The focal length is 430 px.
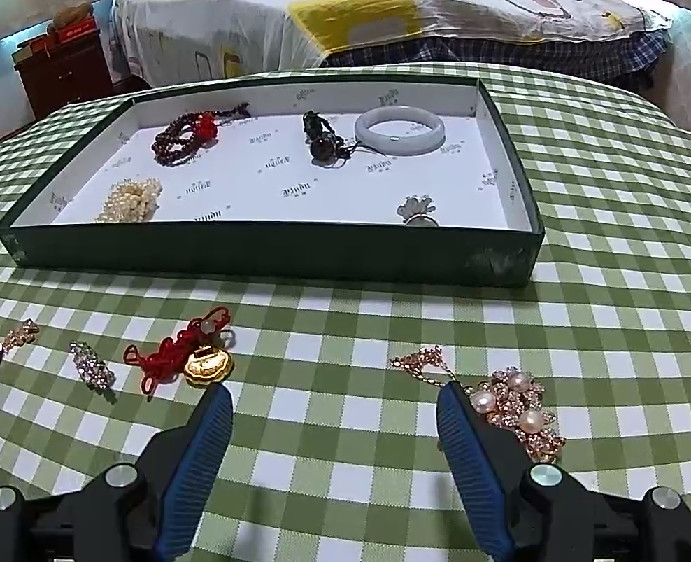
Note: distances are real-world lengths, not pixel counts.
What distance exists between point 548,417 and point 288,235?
13.3cm

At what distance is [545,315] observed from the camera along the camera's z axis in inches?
7.40

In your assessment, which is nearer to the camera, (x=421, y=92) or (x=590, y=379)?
(x=590, y=379)

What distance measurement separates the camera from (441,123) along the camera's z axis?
12.04 inches

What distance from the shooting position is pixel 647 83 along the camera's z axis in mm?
1192

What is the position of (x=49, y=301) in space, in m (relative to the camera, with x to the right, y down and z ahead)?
(-0.178, 0.012, 0.216)

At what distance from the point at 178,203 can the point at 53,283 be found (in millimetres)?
100

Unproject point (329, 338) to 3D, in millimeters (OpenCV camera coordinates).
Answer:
(-7, 25, 188)

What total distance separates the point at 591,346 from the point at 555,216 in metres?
0.098

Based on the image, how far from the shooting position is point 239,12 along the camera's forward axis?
0.605m

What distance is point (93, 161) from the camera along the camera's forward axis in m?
0.318

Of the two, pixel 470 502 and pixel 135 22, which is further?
pixel 135 22

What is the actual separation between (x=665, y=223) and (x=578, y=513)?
0.259 meters

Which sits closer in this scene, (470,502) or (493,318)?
(470,502)

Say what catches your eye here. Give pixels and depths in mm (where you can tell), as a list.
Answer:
- pearl brooch [519, 411]: 143 mm
- green tray [267, 253]: 203 mm
- dark bead bracelet [187, 138]
- pale bangle [400, 131]

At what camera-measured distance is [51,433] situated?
154 mm

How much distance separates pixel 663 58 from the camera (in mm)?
1104

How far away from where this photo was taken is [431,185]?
0.871ft
